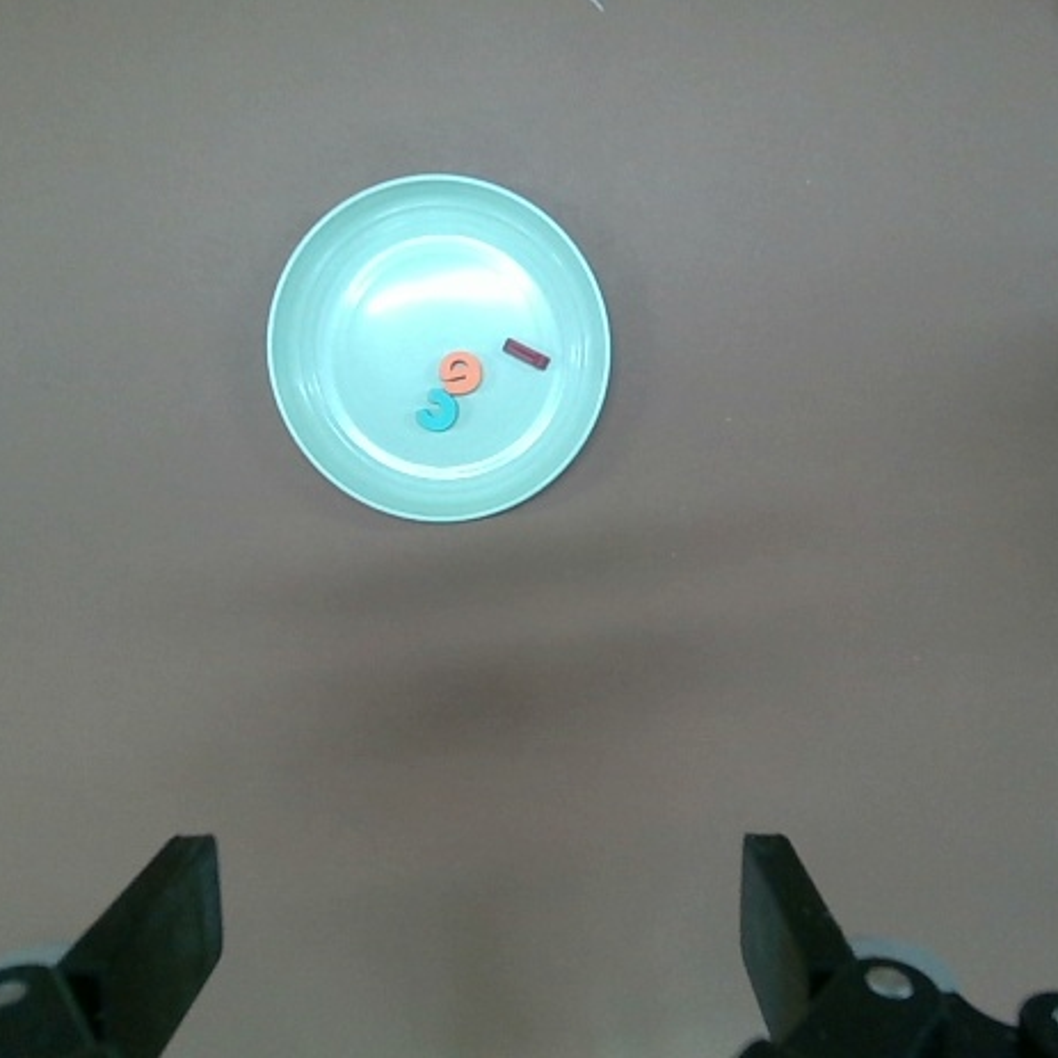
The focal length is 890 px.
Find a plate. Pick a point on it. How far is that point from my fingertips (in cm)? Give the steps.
Where the fingertips would meet: at (483, 854), depth ≈ 16.4 cm
Plate: at (433, 268), depth ≈ 51.9 cm
Forward = object depth - fingertip depth = 51.9 - 16.4 = 35.5 cm
Right of the fingertips ≈ -5.2 cm
Down from the fingertips ≈ -20.9 cm
Straight-line distance = √(forward² + right² + down²) = √(35.5² + (-5.2)² + (-20.9)²) = 41.5 cm
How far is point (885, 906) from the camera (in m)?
0.61
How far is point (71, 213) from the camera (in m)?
0.51
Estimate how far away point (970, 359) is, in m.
0.55
